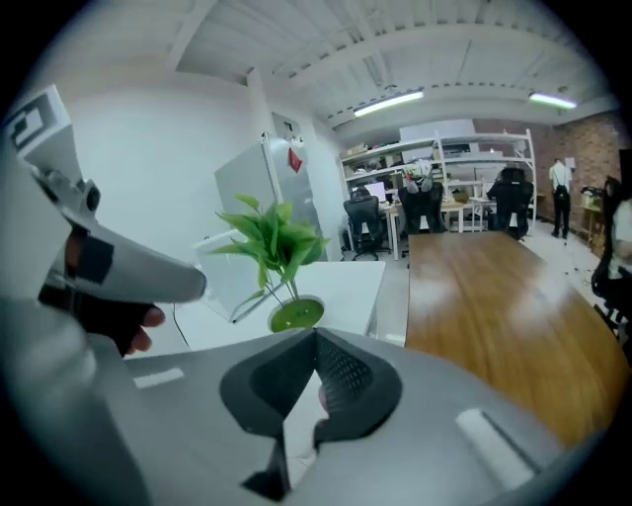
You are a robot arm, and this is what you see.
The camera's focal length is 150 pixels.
Locate a plant with one point.
(278, 248)

